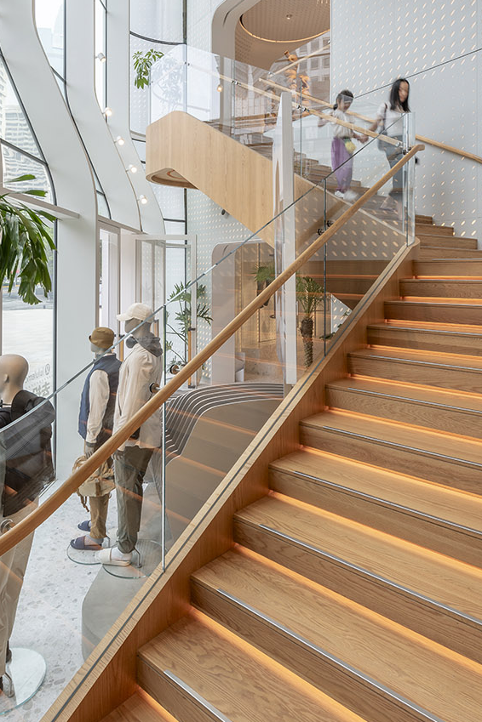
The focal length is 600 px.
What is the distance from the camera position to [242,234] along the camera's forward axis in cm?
1179

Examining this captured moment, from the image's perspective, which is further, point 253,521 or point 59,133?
point 59,133

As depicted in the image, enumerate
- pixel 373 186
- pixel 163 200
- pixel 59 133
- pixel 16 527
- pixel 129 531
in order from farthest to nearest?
pixel 163 200 > pixel 59 133 > pixel 373 186 > pixel 129 531 > pixel 16 527

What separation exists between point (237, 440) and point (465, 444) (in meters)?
1.06

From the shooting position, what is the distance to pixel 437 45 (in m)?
6.63

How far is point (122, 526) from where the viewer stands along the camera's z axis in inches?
98.6

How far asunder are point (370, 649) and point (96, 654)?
944 mm

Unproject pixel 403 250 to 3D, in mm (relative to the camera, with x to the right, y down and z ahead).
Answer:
(1211, -846, 4432)

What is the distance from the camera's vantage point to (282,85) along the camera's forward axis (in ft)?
21.9

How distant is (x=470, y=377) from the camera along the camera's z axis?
3.14 metres

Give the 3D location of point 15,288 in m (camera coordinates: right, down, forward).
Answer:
(-2.24, -0.74, 5.81)

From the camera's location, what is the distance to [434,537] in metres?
2.39

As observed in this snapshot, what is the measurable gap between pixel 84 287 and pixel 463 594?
19.6 feet

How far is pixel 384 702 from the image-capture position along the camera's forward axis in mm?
1918

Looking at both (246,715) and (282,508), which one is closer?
(246,715)

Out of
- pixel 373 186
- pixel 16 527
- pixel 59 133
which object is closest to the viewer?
pixel 16 527

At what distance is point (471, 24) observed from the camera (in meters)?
6.22

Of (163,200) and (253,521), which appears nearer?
(253,521)

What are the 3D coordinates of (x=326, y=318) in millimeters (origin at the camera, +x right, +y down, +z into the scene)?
(514, -275, 3627)

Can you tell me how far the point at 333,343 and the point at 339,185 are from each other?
1244 millimetres

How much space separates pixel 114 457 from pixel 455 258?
3.32 meters

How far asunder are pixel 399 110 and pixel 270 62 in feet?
40.3

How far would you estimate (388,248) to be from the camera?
433cm
